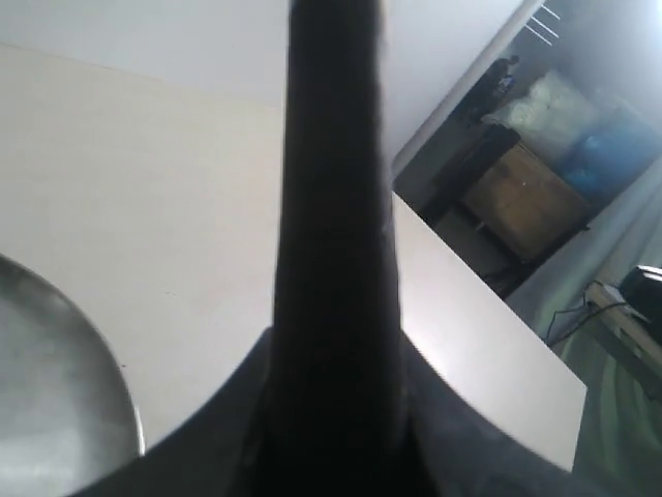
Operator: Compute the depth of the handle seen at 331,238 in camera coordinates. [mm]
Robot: Approximately 70 mm.
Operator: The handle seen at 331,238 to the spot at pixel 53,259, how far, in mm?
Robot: Approximately 348 mm.
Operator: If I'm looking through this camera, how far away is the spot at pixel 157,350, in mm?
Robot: Approximately 354 mm.
